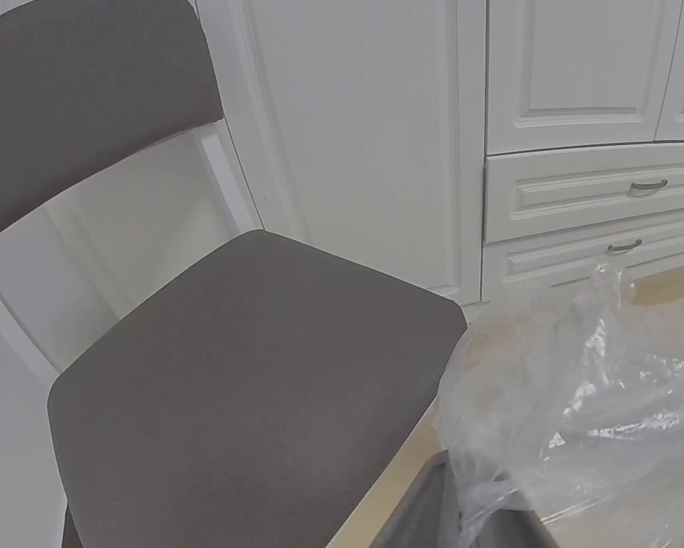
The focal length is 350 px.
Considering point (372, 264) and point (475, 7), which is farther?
point (372, 264)

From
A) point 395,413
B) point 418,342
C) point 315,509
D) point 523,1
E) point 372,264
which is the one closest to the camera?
point 315,509

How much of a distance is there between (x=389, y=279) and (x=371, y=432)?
17.3 cm

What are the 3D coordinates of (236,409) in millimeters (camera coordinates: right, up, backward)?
(-91, -109, -284)

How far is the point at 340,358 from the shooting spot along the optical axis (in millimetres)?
301

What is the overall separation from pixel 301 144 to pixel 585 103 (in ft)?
1.618

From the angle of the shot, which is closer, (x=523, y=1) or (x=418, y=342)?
(x=418, y=342)

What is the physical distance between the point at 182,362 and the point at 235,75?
38.1 cm

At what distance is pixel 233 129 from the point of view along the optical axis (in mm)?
520

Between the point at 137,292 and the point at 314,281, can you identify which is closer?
the point at 314,281

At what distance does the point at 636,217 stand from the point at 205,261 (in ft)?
2.882

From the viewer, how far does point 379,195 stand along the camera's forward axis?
1.952 ft

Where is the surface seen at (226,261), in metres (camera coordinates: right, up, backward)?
(-0.152, 0.016, -0.468)

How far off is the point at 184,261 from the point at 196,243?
0.050m

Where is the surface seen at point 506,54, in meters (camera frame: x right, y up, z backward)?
(0.228, 0.344, -0.437)

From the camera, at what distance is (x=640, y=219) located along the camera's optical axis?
61.6cm

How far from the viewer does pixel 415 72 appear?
0.465m

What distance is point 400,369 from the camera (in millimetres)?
277

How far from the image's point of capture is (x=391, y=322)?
0.319 metres

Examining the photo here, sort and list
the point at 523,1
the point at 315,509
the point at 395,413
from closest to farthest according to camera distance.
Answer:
the point at 315,509 → the point at 395,413 → the point at 523,1

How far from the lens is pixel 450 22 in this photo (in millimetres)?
416

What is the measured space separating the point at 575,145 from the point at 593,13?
24.0 centimetres

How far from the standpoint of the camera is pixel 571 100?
47.1cm
